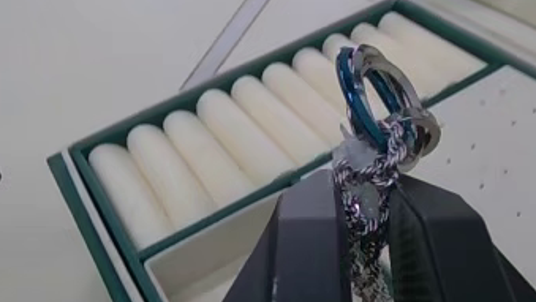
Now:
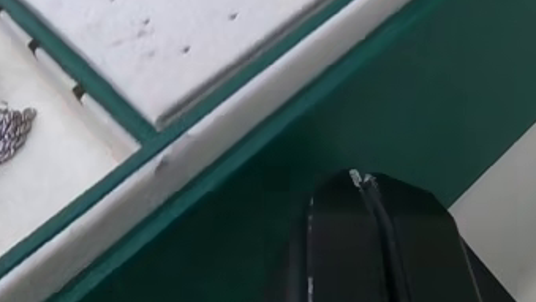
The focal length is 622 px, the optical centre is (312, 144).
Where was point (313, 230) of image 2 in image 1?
on the gripper
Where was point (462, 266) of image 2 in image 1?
on the gripper
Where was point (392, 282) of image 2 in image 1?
on the gripper
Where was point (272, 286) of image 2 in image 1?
on the gripper
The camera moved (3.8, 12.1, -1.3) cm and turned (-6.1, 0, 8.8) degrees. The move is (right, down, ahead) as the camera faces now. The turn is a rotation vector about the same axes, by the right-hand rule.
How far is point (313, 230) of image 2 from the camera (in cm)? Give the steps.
Same point in image 1: it moves with the camera, so can't triangulate
Estimated depth ≈ 7.6 cm
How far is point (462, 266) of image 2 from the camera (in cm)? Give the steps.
Same point in image 1: it moves with the camera, so can't triangulate
Estimated depth ≈ 7.0 cm
